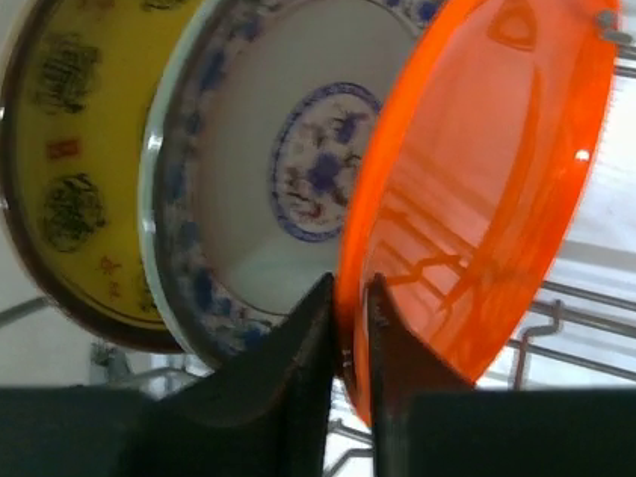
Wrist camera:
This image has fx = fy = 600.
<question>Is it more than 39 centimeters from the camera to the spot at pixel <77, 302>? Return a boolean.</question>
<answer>false</answer>
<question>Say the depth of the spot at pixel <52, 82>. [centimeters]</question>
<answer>16.1 centimeters</answer>
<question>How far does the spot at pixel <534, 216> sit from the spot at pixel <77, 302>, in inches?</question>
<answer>6.1 inches</answer>
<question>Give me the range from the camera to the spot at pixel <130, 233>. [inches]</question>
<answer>7.7 inches</answer>
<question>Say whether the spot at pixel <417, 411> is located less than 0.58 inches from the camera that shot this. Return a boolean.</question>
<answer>false</answer>
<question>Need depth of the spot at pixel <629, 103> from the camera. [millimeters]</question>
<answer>224 millimeters</answer>
